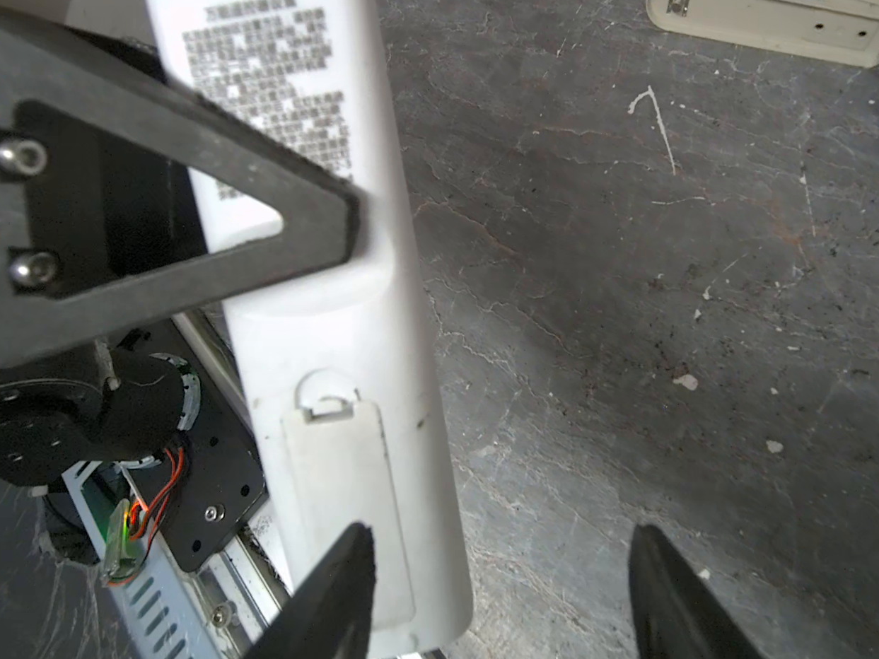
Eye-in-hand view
Question: In terms of the image's left and right, which way does the battery cover near (x=336, y=493) go to reach the stapler?
Answer: right

Question: Work out the camera-relative left/right, up/down and forward/back move that takes the battery cover near (x=336, y=493) to the spot where the remote control near (x=361, y=363) is. In mm, please.
Answer: right: 8 / up: 32 / back: 5

Question: Would getting the battery cover near (x=336, y=493) to the stapler involve moving it closer to the camera or farther from the camera?
Answer: farther

Question: To reach the stapler in this image, which way should the battery cover near (x=336, y=493) go vertically?
Answer: up

